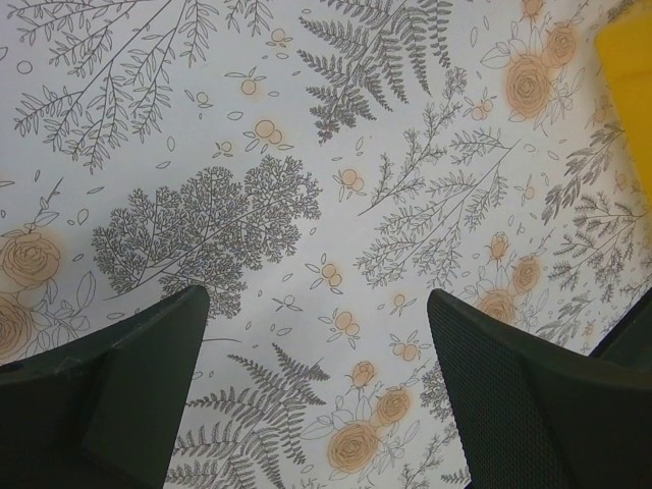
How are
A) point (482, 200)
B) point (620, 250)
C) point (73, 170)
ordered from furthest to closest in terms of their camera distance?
point (620, 250)
point (482, 200)
point (73, 170)

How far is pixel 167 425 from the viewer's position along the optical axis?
114 millimetres

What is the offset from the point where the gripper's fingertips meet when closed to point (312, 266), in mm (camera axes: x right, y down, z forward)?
(-2, -6, 105)

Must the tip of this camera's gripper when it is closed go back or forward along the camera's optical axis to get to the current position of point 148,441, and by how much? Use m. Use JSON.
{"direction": "back", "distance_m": 0.048}

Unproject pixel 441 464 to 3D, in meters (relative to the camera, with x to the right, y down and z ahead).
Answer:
(0.100, 0.175, 0.320)

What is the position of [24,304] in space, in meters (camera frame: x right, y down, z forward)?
(-0.153, 0.029, 0.206)

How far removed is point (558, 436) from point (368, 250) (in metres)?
0.200

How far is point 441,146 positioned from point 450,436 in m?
0.227

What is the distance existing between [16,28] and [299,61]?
0.453 ft

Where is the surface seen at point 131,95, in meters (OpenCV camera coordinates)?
(-0.097, -0.079, 0.206)

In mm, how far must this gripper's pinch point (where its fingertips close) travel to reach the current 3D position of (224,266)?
103

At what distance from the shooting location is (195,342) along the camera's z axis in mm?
138

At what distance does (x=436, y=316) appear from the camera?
139 mm

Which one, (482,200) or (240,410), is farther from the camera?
(482,200)

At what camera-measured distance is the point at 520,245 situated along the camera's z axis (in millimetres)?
308

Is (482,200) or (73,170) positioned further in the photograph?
(482,200)

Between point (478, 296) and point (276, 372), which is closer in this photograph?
point (276, 372)

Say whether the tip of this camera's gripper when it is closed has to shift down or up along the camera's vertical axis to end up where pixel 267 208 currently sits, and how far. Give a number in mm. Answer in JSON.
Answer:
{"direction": "up", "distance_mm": 42}

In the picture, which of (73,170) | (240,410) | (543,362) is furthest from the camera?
(240,410)

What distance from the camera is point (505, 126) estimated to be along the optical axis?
0.284 metres

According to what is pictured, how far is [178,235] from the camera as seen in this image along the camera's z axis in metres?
0.225

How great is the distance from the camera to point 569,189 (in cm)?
31.5

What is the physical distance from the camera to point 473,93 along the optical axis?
271mm

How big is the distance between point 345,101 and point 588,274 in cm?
26.0

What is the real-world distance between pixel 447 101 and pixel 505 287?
5.86 inches

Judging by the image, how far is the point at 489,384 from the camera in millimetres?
96

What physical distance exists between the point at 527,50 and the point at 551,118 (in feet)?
0.176
